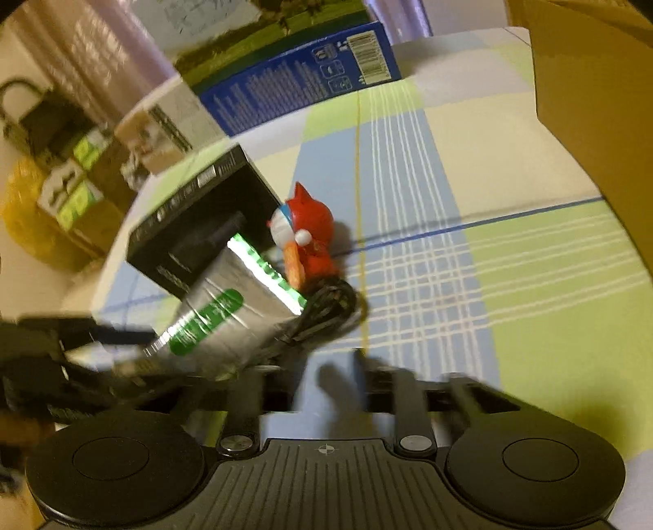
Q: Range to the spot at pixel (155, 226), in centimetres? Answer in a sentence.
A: Looking through the camera, the spot at pixel (155, 226) is about 21.1 cm away.
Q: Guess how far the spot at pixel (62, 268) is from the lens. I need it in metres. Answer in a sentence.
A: Looking through the camera, the spot at pixel (62, 268) is about 1.185 m away.
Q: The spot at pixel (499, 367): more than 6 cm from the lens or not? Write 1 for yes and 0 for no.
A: 1
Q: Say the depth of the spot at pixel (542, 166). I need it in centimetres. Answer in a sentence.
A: Relative to the camera, the spot at pixel (542, 166) sits at a depth of 19.0 cm.
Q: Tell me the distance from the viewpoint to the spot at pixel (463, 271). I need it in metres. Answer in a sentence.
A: Measured from the camera, the spot at pixel (463, 271) is 0.180 m away.
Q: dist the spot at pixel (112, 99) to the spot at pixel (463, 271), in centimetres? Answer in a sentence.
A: The 3D distance between the spot at pixel (112, 99) and the spot at pixel (463, 271) comes to 190.0 cm.
